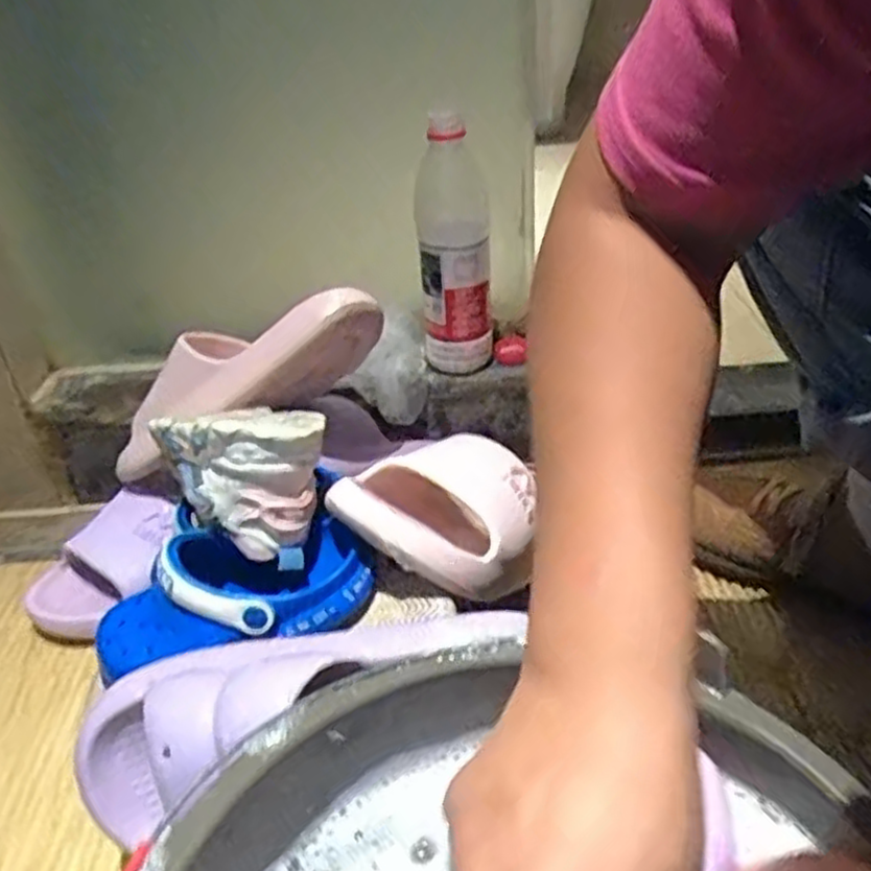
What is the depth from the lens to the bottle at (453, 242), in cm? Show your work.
Edges: (450, 110), (458, 374)
Real size across the line of sight: about 23.0 cm
Size in pixels = sqrt((458 - 450)^2 + (374 - 110)^2) = 264 px
Focal length: about 780 px
Depth = focal length * real size / size in pixels = 780 * 23.0 / 264 = 68.0 cm
